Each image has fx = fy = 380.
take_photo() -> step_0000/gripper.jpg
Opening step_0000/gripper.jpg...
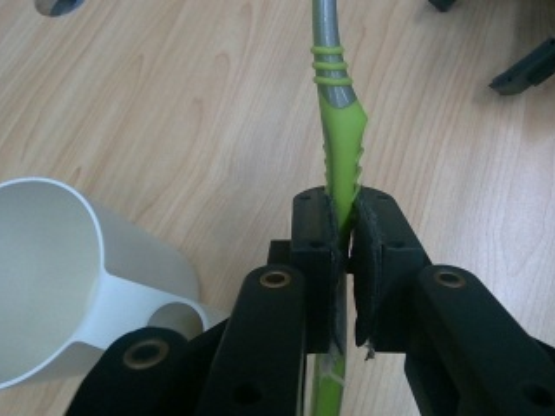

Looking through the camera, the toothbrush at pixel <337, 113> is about 0.089 m away.
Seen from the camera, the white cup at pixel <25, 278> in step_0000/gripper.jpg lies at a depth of 0.184 m.
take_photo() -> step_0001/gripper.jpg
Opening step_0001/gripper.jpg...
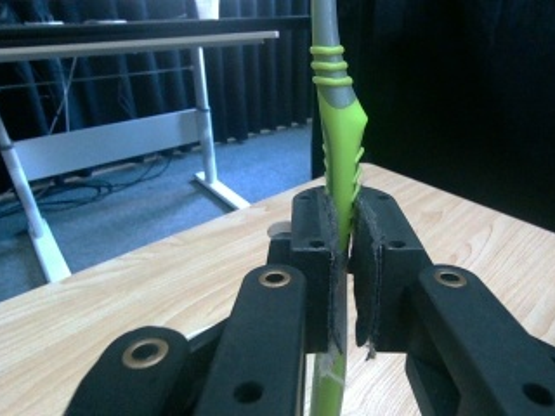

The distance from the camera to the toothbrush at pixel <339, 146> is 0.092 m.
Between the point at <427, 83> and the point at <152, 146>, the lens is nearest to the point at <427, 83>.
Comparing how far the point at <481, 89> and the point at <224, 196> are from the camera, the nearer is the point at <481, 89>.
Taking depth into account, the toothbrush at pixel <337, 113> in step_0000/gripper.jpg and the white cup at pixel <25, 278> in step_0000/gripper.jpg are 0.171 m apart.
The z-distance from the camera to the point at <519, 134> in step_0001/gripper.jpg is 0.997 m.
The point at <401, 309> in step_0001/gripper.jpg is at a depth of 0.078 m.
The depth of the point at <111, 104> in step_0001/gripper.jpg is 1.763 m.
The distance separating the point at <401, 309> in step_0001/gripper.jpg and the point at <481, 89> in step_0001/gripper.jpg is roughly 1.176 m.
